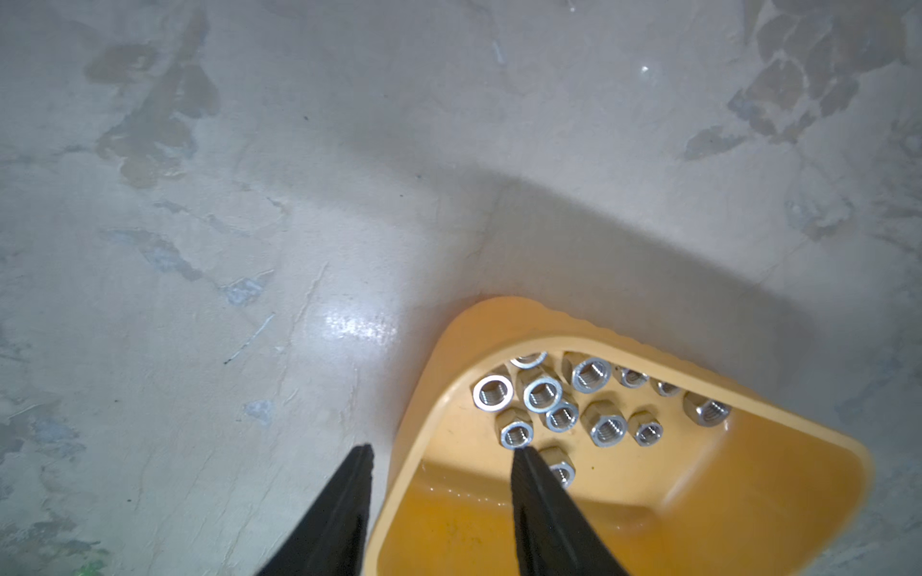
How far am I from the shiny silver hex nut seen at <645, 428>, measured at the fingertips, in centimetres? Answer: 18.1 cm.
distance from camera to the small nut seen at <603, 421>, in centimetres? Answer: 19.5 cm.
How far sideways must you move the gripper to be aligned with the small nut seen at <603, 421>, in centimetres? Answer: Right by 9.5 cm.
